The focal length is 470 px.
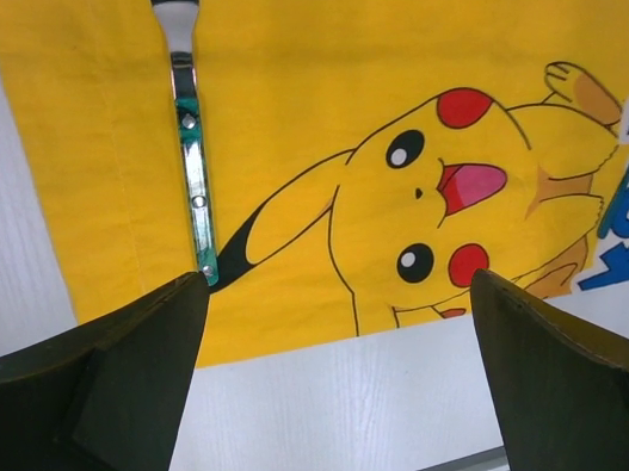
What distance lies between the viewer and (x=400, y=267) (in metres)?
0.332

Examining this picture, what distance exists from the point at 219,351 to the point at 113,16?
0.213m

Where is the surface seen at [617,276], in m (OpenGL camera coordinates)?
(0.267, -0.036, -0.397)

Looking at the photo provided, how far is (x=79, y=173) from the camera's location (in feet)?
0.827

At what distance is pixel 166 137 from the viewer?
0.255 meters

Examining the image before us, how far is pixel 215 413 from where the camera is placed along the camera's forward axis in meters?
0.349

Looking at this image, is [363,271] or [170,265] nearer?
[170,265]

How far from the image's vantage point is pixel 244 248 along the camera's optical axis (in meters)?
0.296

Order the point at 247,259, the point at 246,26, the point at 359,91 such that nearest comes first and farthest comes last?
1. the point at 246,26
2. the point at 359,91
3. the point at 247,259

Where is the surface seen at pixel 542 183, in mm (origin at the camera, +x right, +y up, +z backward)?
(166, 38, -331)

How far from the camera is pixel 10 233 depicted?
0.846ft

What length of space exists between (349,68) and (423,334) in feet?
0.701

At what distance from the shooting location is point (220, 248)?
0.958 feet

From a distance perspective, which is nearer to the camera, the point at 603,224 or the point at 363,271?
the point at 363,271

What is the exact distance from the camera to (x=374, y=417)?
1.297ft

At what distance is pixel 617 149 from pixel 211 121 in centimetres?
29.5

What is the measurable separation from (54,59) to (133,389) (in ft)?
0.635

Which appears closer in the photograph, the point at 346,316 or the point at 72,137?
the point at 72,137

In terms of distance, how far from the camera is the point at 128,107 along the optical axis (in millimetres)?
244

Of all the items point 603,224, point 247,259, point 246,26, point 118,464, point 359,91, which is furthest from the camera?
point 603,224

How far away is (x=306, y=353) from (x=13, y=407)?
291 millimetres

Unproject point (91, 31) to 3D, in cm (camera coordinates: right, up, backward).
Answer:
(-10.8, 9.9, -22.5)

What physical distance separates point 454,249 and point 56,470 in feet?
0.982
